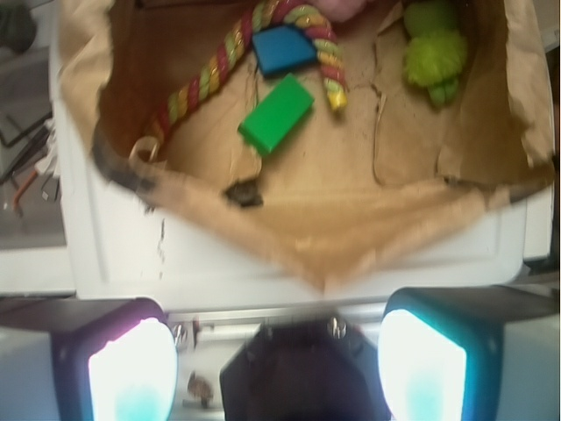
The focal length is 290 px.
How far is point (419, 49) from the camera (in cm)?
22.4
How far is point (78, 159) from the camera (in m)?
0.268
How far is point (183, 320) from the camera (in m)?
0.275
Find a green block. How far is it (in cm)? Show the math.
Pixel: (285, 105)
Opposite edges: (262, 101), (290, 128)
Size in pixels = sqrt((290 - 262)**2 + (128 - 101)**2) = 39 px
Real size ~ 3.1 cm
Depth = focal length * real size / size in pixels = 290 * 3.1 / 39 = 23.1 cm
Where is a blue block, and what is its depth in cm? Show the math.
Pixel: (283, 48)
Opposite edges: (277, 27), (290, 69)
Size in pixels = sqrt((290 - 277)**2 + (69 - 27)**2) = 44 px
Real size ~ 3.5 cm
Depth = focal length * real size / size in pixels = 290 * 3.5 / 44 = 23.1 cm
